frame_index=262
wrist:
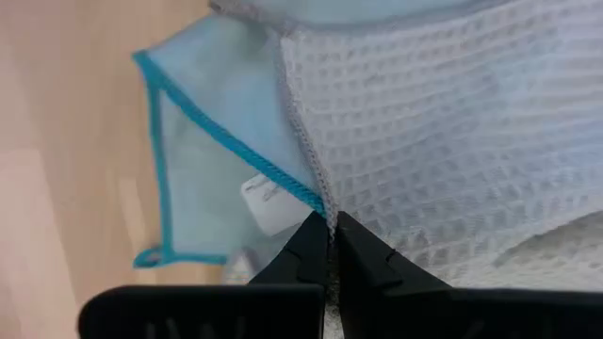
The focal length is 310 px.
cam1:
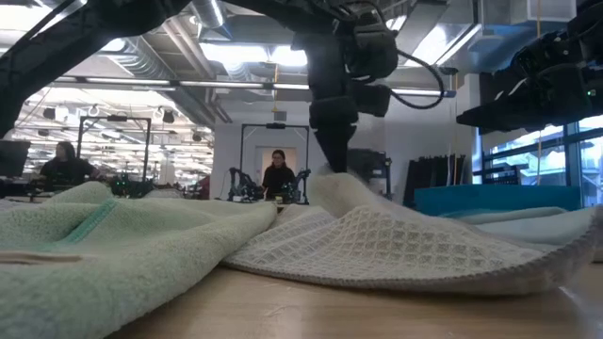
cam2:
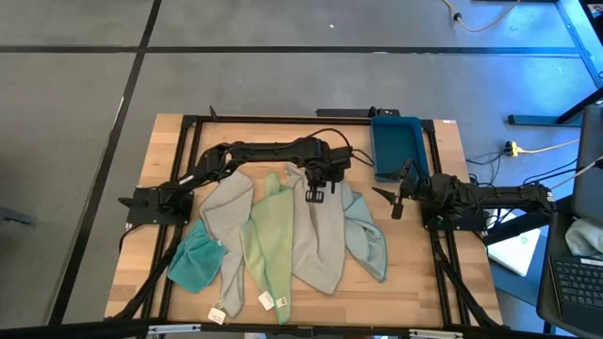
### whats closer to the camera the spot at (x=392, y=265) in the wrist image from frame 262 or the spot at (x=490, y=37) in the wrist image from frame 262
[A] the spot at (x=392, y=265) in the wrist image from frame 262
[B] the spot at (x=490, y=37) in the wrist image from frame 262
[A] the spot at (x=392, y=265) in the wrist image from frame 262

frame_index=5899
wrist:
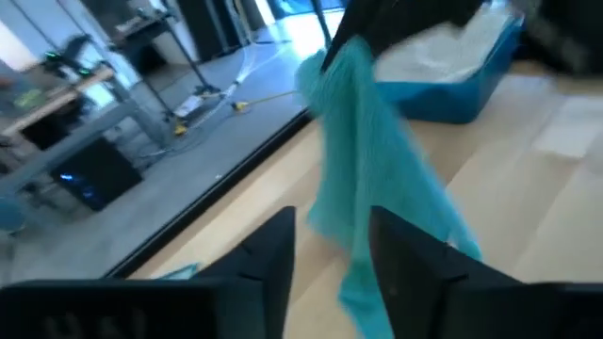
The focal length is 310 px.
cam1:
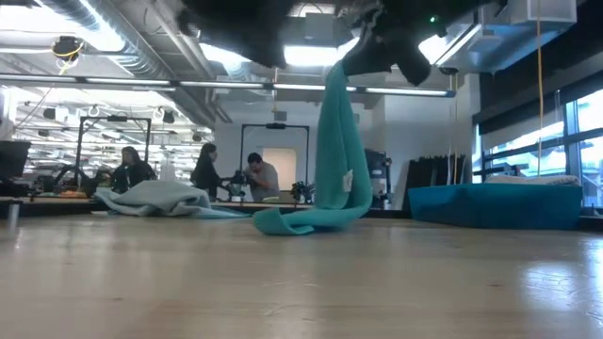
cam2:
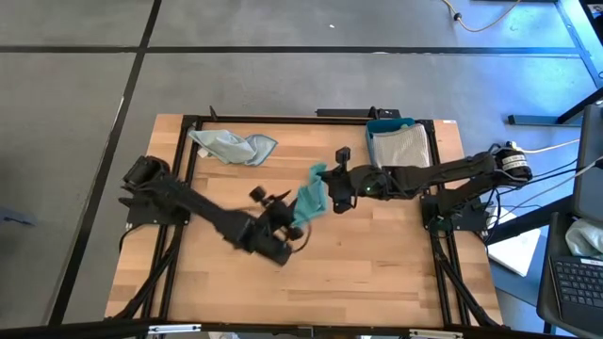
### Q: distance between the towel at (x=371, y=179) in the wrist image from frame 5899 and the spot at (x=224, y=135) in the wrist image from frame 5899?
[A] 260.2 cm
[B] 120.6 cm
[A] 260.2 cm

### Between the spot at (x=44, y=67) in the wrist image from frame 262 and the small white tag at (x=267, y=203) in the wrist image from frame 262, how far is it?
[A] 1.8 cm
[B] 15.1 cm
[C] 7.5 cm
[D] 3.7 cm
[B] 15.1 cm

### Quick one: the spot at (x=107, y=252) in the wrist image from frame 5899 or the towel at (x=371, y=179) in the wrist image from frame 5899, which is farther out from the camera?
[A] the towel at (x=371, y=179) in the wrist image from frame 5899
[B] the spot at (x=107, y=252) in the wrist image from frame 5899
[B] the spot at (x=107, y=252) in the wrist image from frame 5899

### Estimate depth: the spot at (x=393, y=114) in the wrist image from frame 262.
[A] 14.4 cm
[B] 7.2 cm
[A] 14.4 cm

